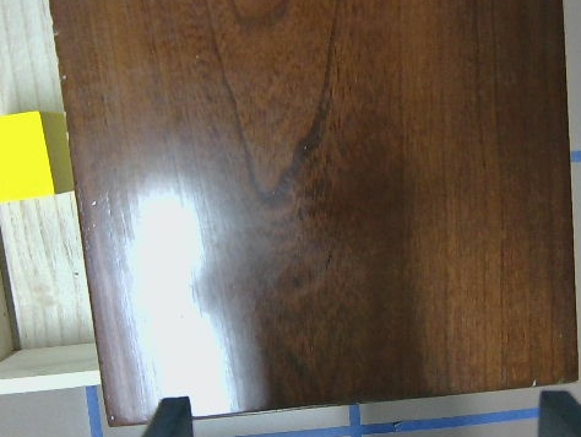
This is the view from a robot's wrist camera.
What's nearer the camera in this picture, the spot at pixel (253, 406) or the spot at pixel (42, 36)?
spot at pixel (253, 406)
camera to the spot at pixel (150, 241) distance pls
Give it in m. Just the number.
0.289
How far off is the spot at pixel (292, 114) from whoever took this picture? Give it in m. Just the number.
0.278
